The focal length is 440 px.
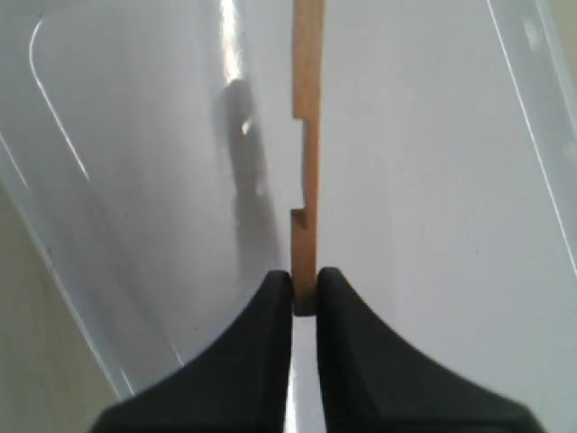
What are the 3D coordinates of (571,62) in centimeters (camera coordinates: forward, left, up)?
(19.2, -12.2, 5.8)

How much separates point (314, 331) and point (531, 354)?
0.332 ft

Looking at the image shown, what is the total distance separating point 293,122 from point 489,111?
0.270 feet

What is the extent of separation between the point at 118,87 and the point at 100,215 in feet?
0.133

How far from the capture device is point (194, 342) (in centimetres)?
15.3

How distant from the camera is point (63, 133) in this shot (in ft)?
0.450

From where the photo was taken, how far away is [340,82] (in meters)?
0.159

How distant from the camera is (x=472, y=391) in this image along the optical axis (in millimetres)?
61

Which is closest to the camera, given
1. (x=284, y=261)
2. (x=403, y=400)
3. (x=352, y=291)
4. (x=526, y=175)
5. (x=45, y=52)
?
(x=403, y=400)

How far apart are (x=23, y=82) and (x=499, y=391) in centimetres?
21.2

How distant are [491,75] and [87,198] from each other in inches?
6.13

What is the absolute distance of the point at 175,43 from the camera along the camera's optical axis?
0.143 m

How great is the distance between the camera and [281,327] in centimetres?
9.3

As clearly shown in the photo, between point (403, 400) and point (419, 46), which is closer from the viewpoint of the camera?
point (403, 400)

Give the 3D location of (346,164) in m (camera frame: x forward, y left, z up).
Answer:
(0.162, -0.022, 0.012)

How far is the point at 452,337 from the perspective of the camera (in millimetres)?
182

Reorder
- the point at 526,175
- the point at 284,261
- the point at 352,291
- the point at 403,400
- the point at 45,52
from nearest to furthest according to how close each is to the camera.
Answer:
the point at 403,400
the point at 352,291
the point at 45,52
the point at 284,261
the point at 526,175

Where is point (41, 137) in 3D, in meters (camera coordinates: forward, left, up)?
(0.136, 0.074, 0.018)

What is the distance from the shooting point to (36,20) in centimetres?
13.3

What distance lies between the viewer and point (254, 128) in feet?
0.498

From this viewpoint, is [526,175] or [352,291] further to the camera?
[526,175]

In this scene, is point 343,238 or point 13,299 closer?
point 13,299
